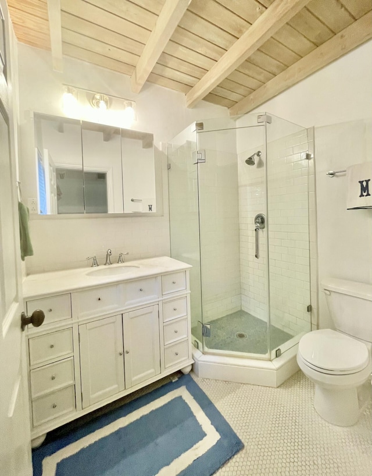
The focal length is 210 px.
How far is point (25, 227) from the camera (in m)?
1.136
